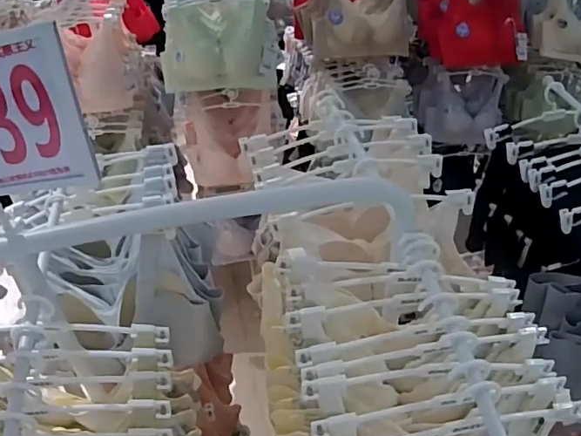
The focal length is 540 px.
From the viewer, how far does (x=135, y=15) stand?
61.28 inches

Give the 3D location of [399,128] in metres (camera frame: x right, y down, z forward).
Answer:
(0.170, -0.142, 0.820)

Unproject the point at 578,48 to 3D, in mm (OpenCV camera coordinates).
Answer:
(965, -610, 1561)

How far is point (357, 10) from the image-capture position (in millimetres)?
1440

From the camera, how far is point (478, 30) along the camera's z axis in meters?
1.491

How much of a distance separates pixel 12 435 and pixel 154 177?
1.363 feet

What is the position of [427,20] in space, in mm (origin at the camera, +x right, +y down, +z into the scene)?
(431, -629, 1563)

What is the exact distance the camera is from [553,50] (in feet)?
5.178

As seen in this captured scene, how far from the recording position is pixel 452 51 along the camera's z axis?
1505 millimetres

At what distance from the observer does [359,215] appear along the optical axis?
832 millimetres

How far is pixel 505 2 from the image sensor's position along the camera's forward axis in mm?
1491

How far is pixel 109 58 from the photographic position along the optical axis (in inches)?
52.15

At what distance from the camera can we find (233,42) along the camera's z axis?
1314 millimetres
